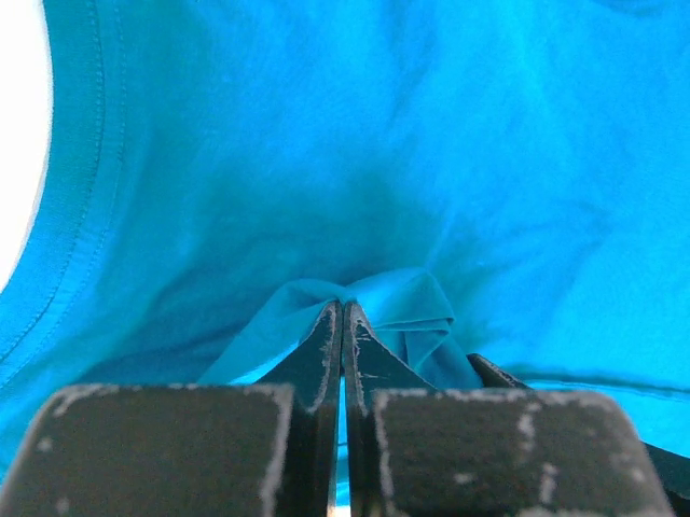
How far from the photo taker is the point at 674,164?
0.25 m

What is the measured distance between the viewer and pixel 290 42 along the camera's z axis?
156 mm

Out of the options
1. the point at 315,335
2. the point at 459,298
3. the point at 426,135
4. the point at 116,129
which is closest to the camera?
the point at 315,335

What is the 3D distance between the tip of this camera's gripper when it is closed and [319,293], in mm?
28

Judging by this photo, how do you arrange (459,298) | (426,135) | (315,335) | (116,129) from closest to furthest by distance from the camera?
(315,335) → (116,129) → (426,135) → (459,298)

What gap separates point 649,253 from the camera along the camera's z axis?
27.2 cm

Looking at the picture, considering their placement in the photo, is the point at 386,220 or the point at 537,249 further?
the point at 537,249

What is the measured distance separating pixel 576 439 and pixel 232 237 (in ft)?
0.52

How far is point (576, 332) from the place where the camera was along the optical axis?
0.27 metres

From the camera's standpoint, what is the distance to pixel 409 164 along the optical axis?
191 mm

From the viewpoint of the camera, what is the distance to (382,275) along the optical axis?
0.19 metres

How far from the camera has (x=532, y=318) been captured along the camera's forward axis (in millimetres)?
253

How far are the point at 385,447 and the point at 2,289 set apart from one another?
6.87 inches

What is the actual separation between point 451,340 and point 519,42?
147 millimetres

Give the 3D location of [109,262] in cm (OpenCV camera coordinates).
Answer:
(-9.2, 0.0, 16.0)

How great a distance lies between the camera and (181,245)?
0.551ft

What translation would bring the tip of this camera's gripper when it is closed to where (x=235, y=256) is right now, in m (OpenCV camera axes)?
(-0.046, -0.020, 0.028)

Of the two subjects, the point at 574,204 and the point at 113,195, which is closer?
the point at 113,195

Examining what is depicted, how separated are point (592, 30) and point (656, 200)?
0.12 metres

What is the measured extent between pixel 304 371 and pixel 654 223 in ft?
0.90

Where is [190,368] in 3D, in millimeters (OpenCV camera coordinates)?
(-70, 47, 184)

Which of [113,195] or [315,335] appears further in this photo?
[113,195]

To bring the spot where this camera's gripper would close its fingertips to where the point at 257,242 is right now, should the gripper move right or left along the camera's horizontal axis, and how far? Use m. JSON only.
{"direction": "left", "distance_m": 0.037}

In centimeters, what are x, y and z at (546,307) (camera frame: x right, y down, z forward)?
(12.0, 2.8, 25.5)

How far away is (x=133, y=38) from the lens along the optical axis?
13.9 cm

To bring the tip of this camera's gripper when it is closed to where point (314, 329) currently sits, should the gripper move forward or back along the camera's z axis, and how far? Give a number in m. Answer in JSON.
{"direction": "back", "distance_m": 0.033}

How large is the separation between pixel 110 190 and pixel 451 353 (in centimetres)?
17.0
